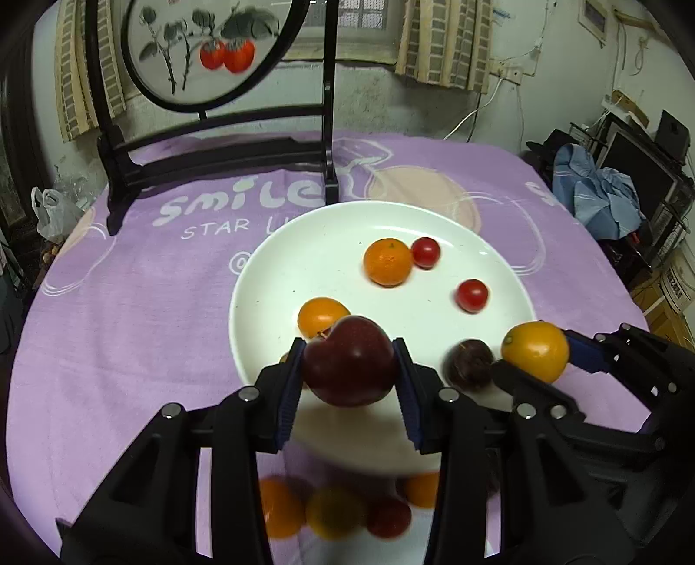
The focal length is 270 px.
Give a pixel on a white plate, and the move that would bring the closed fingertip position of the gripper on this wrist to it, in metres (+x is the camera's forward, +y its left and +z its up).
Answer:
(313,243), offset (0.130, 0.033, 0.067)

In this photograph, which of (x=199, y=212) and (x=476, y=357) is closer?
(x=476, y=357)

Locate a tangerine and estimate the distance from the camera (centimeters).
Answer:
[388,262], 22.4 centimeters

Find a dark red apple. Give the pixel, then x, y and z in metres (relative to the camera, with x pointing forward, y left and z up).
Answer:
[350, 363], at (0.095, -0.001, -0.032)

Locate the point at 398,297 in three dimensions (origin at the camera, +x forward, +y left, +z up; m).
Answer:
(0.238, -0.047, -0.018)

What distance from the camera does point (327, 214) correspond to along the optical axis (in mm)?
269

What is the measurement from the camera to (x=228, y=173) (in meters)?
0.362

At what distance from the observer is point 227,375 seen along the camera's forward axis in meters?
0.183

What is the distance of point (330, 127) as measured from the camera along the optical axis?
1.017 feet

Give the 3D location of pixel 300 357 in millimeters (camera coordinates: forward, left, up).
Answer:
(107, 19, -34)

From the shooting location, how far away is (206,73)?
223mm

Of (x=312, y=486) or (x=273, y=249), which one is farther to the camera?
(x=273, y=249)

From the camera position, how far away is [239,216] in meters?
0.292

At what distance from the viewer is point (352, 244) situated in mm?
274

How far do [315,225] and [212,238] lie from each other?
0.118 m

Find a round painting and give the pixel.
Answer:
(210, 54)

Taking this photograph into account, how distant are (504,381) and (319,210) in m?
0.224

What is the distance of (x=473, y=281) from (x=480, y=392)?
0.319ft

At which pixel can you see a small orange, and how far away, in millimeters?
(322, 315), 182 millimeters

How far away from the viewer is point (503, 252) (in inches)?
11.10

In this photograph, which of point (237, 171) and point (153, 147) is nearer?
point (237, 171)

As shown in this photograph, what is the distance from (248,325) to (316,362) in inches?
4.30
